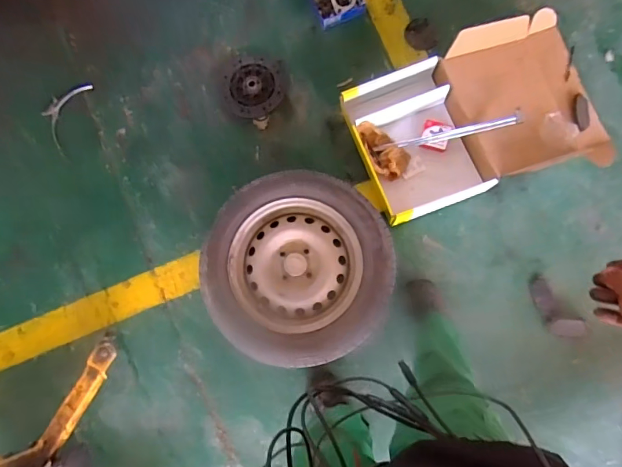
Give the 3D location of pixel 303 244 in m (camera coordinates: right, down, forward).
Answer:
(-0.023, 0.033, 1.270)

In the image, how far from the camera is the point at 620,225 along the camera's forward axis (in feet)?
4.31

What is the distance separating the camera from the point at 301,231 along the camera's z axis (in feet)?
4.18

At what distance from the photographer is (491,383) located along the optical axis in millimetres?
1241

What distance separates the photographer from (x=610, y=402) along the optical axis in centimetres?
115.5

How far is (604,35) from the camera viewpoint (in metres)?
1.38

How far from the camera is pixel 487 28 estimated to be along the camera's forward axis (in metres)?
1.28

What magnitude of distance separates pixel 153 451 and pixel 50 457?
0.27 m

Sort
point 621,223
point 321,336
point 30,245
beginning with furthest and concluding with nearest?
point 30,245, point 621,223, point 321,336

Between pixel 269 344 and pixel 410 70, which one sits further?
pixel 410 70

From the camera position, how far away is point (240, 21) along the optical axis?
1522 millimetres

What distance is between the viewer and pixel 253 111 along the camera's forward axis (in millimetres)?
1463

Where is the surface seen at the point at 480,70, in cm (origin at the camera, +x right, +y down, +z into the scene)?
(50.7, -48.7, 131.2)

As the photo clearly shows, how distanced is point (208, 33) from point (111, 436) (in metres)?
1.34

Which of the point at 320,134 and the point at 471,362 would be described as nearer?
the point at 471,362

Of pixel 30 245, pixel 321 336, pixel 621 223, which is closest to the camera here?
pixel 321 336

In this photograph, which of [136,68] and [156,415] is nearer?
[156,415]

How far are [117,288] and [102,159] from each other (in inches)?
17.41

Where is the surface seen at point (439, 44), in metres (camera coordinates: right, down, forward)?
(0.438, -0.643, 1.495)

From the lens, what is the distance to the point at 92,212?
1.47m

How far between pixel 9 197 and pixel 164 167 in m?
0.57

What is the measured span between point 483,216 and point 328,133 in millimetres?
566

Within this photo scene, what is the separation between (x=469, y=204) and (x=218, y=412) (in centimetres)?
99.3
